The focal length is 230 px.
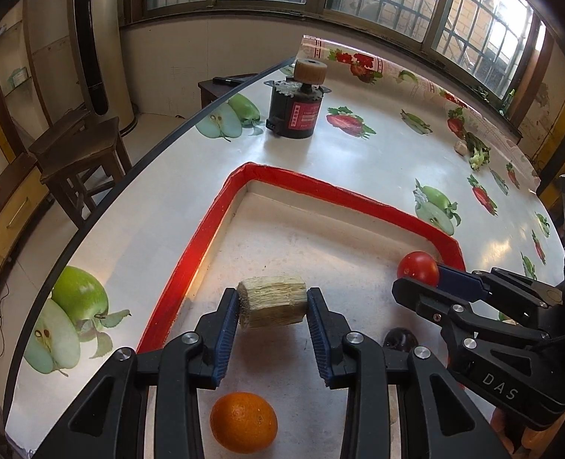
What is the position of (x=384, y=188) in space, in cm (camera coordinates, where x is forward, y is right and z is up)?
(22.9, 11.0, 4.5)

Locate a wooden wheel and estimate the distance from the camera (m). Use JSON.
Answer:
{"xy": [310, 71], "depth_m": 0.190}

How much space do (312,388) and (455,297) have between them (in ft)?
0.328

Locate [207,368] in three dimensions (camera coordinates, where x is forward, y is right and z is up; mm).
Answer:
(64, -25, -46)

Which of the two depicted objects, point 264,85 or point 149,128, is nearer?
point 264,85

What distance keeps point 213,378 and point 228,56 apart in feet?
4.952

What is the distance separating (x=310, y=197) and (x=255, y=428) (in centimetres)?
16.0

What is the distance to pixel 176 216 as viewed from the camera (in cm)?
16.3

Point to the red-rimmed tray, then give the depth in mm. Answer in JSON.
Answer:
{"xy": [320, 187], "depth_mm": 171}

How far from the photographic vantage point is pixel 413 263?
0.433ft

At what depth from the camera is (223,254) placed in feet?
0.510

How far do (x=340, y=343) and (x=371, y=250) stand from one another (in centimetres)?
11.7

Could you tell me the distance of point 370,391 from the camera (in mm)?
50

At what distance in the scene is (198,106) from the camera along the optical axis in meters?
1.412

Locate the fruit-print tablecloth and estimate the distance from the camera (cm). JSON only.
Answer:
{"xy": [376, 154], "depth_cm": 26.4}

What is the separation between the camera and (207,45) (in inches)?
39.98

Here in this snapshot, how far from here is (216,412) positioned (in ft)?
0.262

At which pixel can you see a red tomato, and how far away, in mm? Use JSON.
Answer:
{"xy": [417, 268], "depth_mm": 129}

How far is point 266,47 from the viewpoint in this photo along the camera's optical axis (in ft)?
3.235

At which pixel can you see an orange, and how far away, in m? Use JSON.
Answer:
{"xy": [243, 422], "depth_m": 0.076}

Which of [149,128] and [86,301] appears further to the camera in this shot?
[149,128]

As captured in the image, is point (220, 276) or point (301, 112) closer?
point (220, 276)
